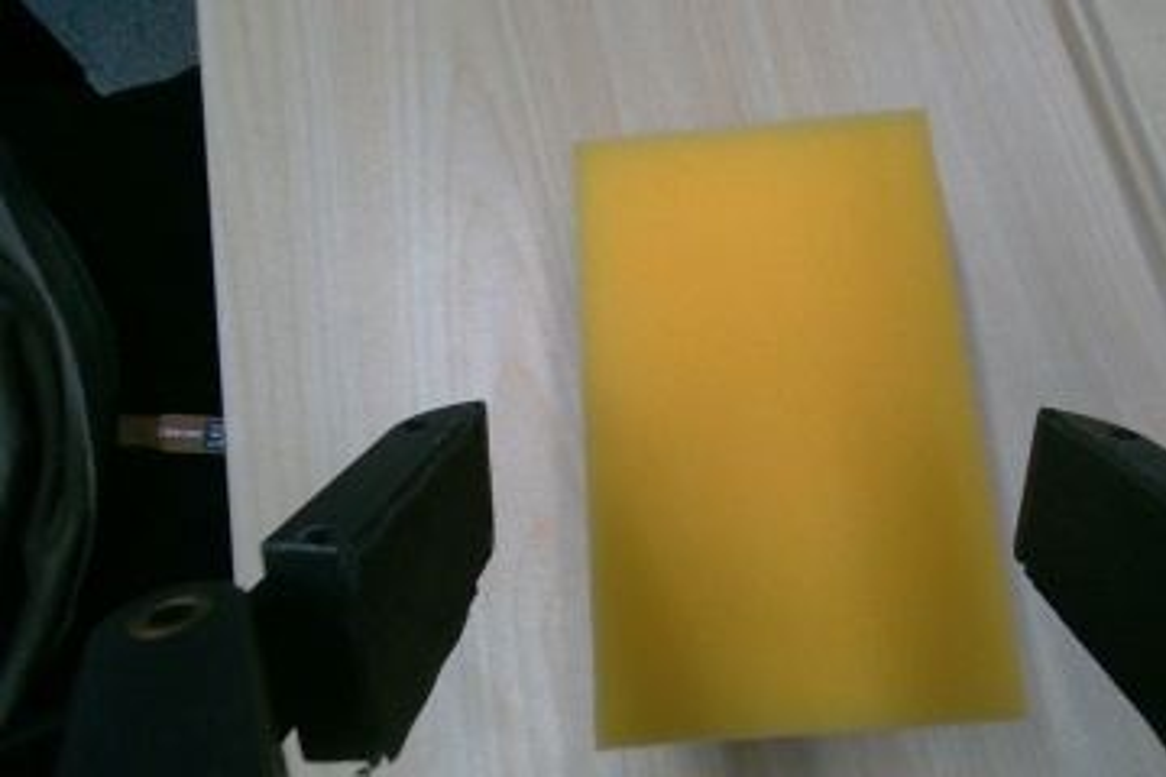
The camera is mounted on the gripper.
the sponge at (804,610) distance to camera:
11.4 cm
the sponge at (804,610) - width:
6.7 cm
